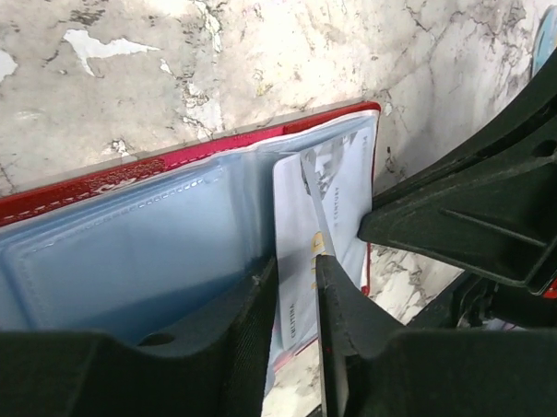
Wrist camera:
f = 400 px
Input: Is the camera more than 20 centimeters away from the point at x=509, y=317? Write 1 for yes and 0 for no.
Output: 1
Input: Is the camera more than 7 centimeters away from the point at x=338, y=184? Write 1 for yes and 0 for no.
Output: 1
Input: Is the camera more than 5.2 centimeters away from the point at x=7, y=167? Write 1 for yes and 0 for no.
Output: 1
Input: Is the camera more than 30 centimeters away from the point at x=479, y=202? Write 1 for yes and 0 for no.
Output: 0
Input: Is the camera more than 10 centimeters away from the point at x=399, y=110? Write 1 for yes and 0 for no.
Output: 1
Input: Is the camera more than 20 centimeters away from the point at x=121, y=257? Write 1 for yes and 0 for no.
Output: 0
